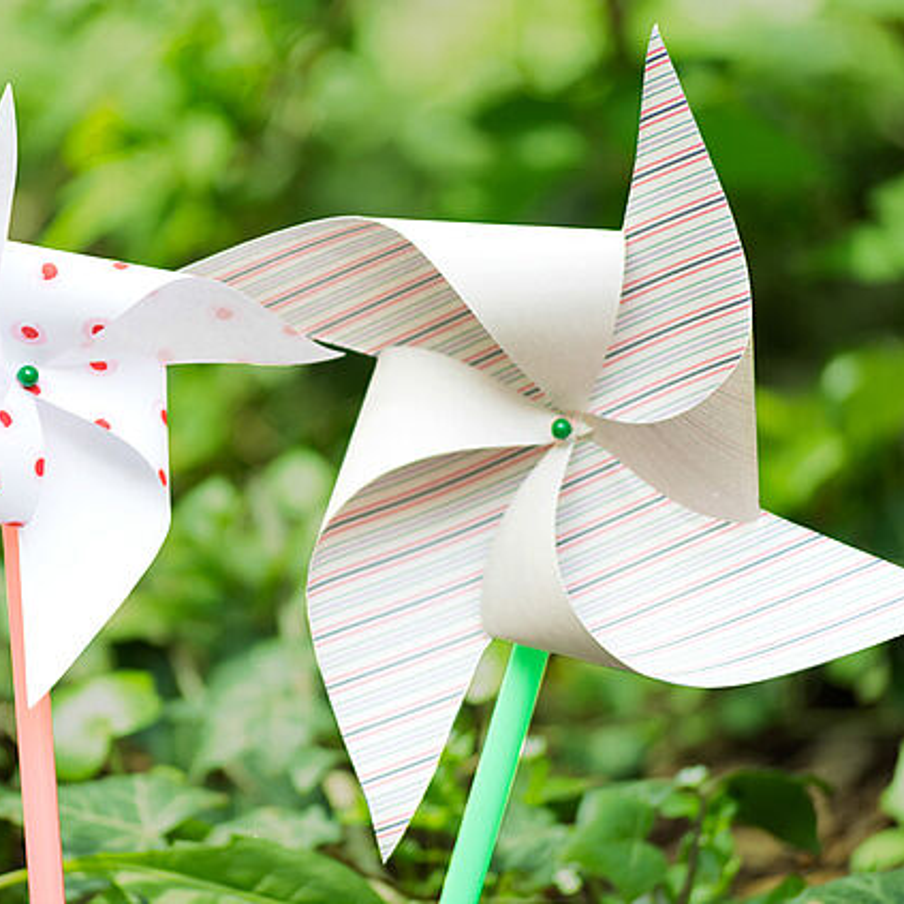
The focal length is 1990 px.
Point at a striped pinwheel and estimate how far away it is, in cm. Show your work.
Position in the image: (556, 462)
Edge pixels: (466, 225), (646, 674)
Span in pixels = √((646 - 466)² + (674 - 225)²) = 484 px
Real span ≈ 9.1 cm
Distance = focal length × real span / span in pixels = 1990 × 9.1 / 484 = 37.4 cm
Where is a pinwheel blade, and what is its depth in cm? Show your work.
Position in the image: (413, 563)
Edge pixels: (383, 853), (447, 357)
Span in pixels = √((447 - 383)² + (853 - 357)²) = 500 px
Real span ≈ 9.6 cm
Distance = focal length × real span / span in pixels = 1990 × 9.6 / 500 = 38.2 cm
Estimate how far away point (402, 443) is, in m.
0.370
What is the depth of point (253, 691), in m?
0.518
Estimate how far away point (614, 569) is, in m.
0.375
